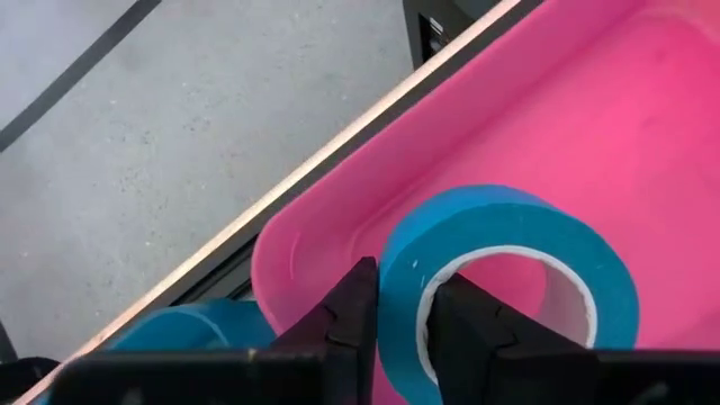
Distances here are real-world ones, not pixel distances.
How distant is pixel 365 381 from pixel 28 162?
1580 mm

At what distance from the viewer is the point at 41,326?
3.726 feet

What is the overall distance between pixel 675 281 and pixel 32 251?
1.58 meters

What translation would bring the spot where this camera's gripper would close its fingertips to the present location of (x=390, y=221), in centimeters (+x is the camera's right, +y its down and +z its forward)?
(0.1, -1.3, 3.6)

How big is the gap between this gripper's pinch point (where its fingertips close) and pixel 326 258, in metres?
0.04

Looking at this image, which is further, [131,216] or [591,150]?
[131,216]

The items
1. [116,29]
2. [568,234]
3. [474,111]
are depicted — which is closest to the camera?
[568,234]

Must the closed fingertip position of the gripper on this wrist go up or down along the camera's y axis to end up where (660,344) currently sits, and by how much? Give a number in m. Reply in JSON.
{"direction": "down", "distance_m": 0.031}

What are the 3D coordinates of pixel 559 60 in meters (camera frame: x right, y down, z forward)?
(0.074, -0.055, 0.135)

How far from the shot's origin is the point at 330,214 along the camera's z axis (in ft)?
0.42

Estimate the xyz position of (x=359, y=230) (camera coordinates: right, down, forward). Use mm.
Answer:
(-1, 9, 147)

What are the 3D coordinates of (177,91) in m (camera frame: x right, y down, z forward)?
(-0.542, -0.335, 1.056)

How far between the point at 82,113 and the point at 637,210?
1.45 metres

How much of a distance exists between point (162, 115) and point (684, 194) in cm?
120.0

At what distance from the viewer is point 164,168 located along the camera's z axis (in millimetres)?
1053

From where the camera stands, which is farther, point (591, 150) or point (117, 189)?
point (117, 189)

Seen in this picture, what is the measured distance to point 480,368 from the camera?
64 millimetres

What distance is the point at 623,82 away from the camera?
0.14 m

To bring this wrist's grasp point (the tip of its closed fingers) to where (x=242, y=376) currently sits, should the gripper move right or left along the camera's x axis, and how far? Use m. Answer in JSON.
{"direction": "left", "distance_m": 0.022}

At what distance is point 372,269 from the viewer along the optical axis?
0.319 ft

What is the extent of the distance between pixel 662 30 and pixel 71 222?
1.44 meters

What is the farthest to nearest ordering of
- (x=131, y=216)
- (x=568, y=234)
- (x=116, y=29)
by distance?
(x=116, y=29)
(x=131, y=216)
(x=568, y=234)

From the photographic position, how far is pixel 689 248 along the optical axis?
132mm

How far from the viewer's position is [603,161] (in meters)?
0.14

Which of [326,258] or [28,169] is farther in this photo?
[28,169]

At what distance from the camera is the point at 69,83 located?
3.981ft

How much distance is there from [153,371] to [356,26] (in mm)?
1010
